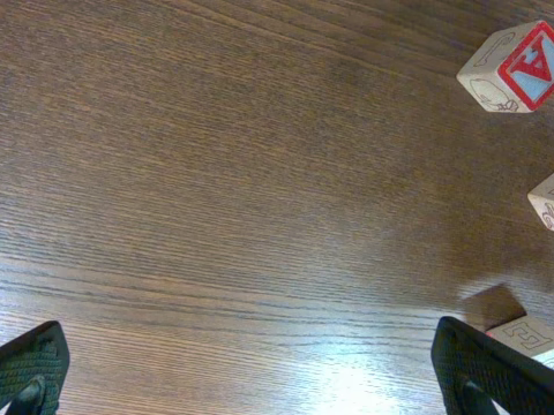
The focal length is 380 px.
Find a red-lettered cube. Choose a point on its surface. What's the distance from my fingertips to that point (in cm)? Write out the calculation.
Where the fingertips would meet: at (249, 340), depth: about 9.5 cm
Red-lettered cube: at (522, 63), depth: about 17.1 cm
Ahead = object depth - fingertip depth = 17.1 - 9.5 = 7.6 cm
Right of the fingertips: about 12.5 cm
Down from the fingertips: about -10.0 cm
Total distance = sqrt(ahead^2 + right^2 + down^2) = sqrt(7.6^2 + 12.5^2 + (-10.0)^2) = 17.7 cm
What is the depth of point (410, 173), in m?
0.212
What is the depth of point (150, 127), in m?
0.192
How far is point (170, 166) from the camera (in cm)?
19.8
